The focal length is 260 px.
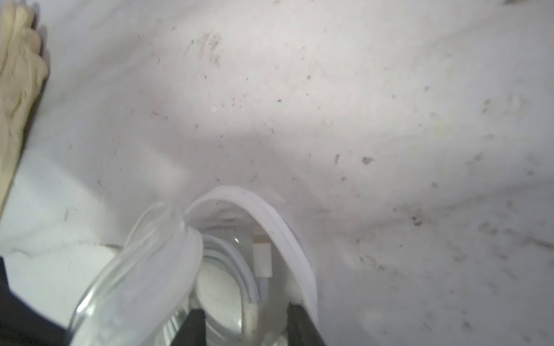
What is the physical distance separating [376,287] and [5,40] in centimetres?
41.0

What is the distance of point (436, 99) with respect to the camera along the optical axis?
0.308ft

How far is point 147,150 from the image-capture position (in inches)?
5.95

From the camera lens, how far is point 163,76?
0.151 meters

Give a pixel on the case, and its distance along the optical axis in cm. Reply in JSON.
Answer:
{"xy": [295, 244], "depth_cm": 10.9}

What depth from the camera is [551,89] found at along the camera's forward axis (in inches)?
3.29

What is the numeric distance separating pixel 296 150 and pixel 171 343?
0.078m

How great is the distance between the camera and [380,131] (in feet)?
0.328

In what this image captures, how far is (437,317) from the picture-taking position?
8.9 cm

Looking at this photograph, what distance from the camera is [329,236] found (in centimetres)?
10.4

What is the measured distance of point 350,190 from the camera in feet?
0.336

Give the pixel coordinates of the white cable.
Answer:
[239,268]

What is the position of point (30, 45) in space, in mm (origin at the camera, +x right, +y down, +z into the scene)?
(-235, -114, 220)

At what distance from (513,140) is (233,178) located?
0.322 ft

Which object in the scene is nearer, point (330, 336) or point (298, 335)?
point (298, 335)

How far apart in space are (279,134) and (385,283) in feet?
0.217

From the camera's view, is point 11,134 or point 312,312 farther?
point 11,134

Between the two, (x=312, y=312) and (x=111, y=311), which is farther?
(x=312, y=312)

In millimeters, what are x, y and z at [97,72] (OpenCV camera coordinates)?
(-138, -72, 183)
